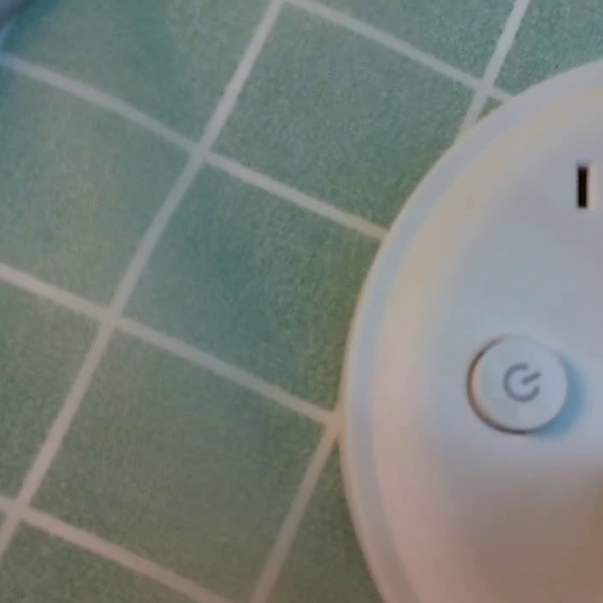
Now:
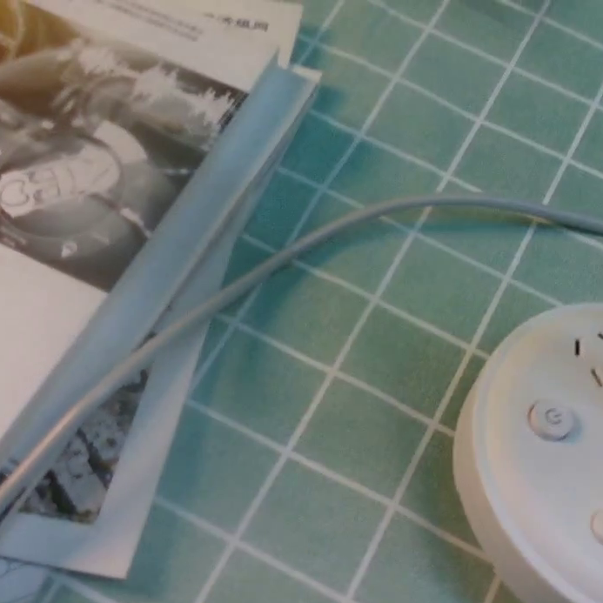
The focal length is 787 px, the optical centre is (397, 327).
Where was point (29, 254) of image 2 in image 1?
out of view
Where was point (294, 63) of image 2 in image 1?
out of view
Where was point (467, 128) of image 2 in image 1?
out of view
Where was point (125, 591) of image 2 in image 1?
out of view
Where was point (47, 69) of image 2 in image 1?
out of view
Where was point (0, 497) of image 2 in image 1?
out of view
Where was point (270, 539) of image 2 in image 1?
out of view
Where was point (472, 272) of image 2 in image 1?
[411, 76]
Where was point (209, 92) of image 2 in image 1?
out of view
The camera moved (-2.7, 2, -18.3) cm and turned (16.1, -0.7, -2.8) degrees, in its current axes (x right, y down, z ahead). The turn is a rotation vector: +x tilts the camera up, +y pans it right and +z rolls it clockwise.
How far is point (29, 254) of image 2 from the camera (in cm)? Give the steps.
Same point in image 1: out of view, so can't triangulate
Depth ≈ 30.0 cm
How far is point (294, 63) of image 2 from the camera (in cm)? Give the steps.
Same point in image 1: out of view, so can't triangulate
Depth ≈ 40.2 cm
